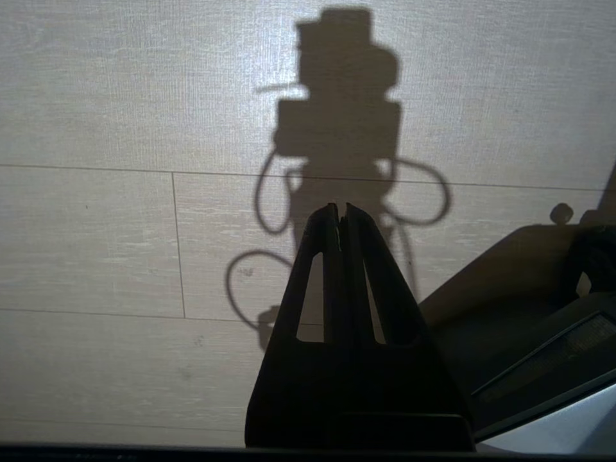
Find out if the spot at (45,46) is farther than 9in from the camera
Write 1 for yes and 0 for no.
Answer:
1
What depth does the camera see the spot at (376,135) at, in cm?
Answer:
45.7cm.
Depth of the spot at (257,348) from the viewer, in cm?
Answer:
56.0cm.
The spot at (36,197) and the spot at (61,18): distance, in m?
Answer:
0.202m.
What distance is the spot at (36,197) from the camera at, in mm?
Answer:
487mm.
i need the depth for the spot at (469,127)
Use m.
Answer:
0.453m.
